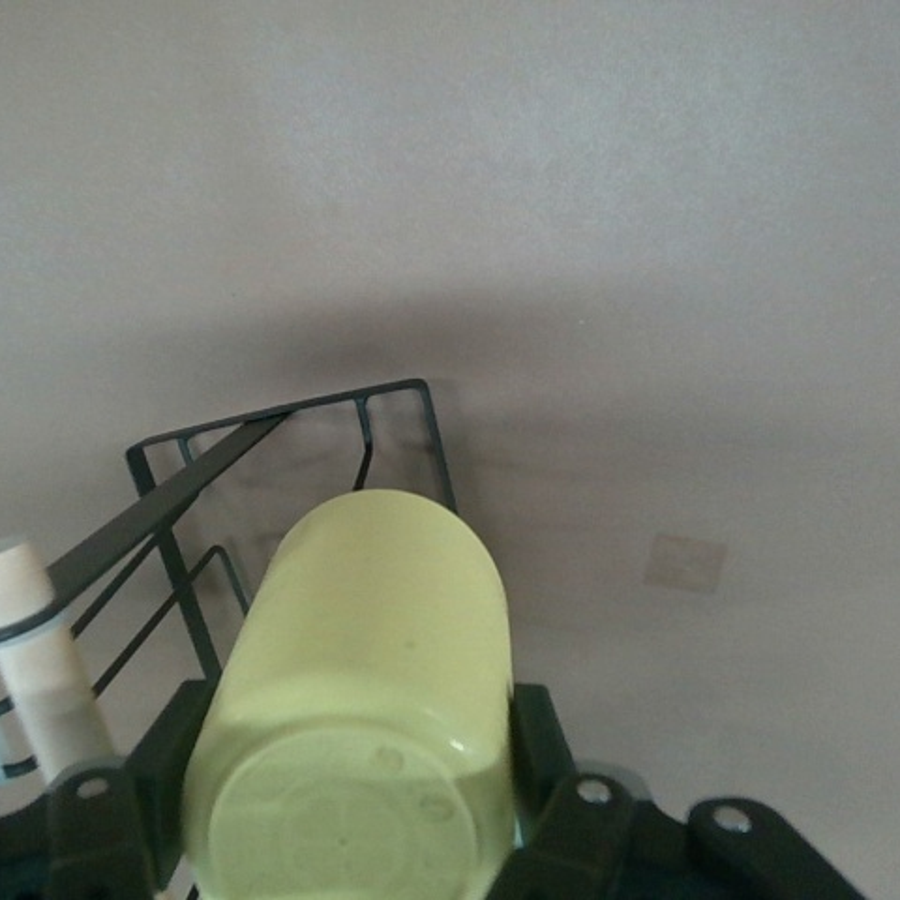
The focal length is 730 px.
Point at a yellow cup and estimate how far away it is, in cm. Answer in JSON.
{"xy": [351, 769], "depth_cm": 11.3}
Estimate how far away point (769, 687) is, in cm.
31.2
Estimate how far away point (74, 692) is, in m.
0.15
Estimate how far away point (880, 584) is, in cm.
29.4
